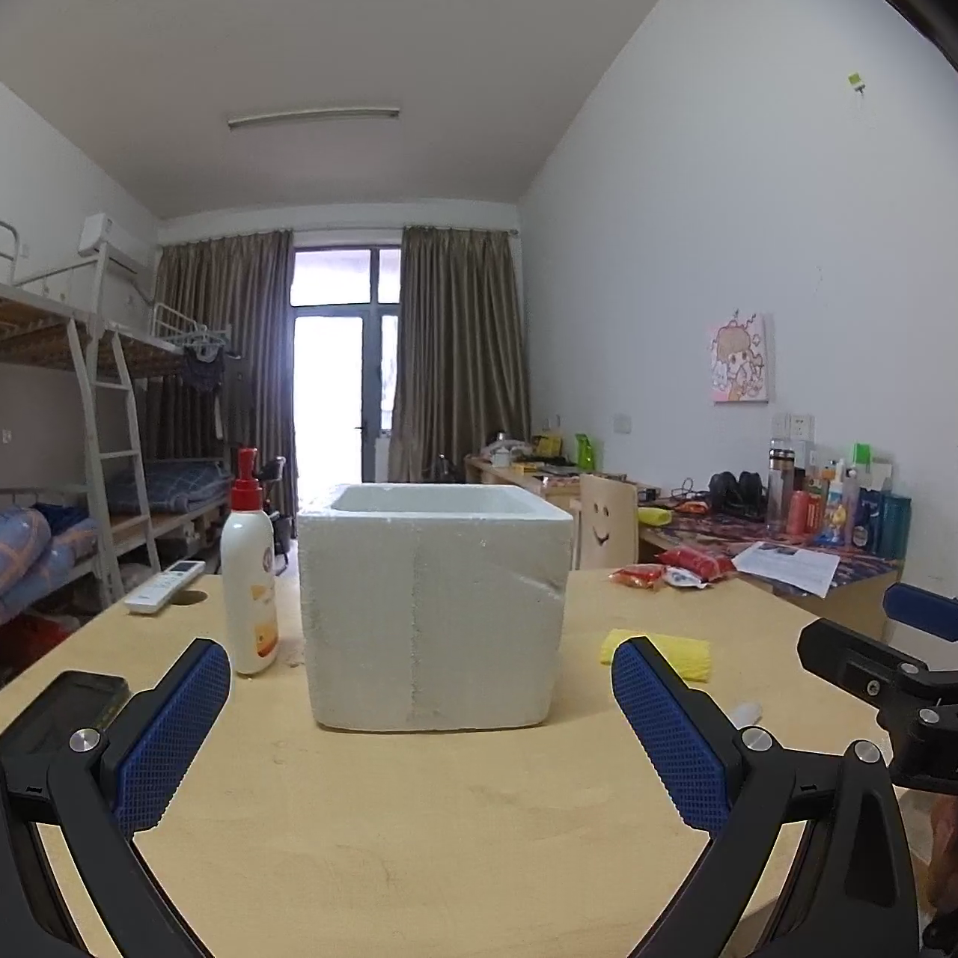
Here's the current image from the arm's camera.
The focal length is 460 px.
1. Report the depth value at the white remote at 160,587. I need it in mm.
Its depth is about 537 mm.
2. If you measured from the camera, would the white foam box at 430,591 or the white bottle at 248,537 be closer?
Should be the white foam box.
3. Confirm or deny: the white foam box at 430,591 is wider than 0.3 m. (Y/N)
N
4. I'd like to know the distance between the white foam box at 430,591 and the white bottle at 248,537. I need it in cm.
About 17.1 cm, straight-line.
